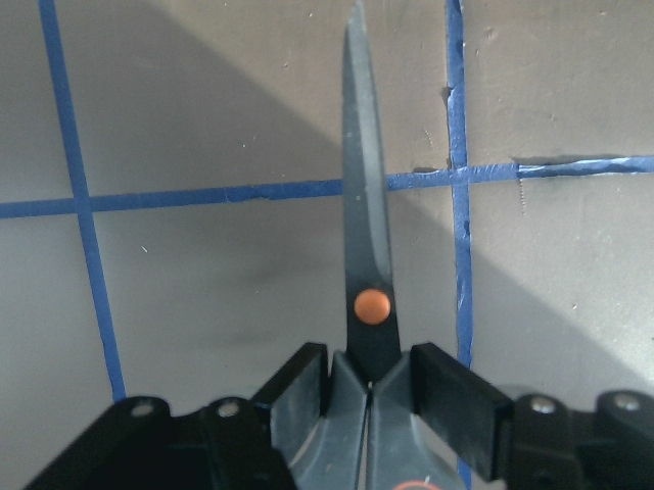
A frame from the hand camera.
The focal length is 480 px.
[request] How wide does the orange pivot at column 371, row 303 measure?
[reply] For the orange pivot at column 371, row 303, the width is 11 mm.
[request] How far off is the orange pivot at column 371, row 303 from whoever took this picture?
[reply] From the viewpoint of this photo, the orange pivot at column 371, row 303 is 143 mm away.
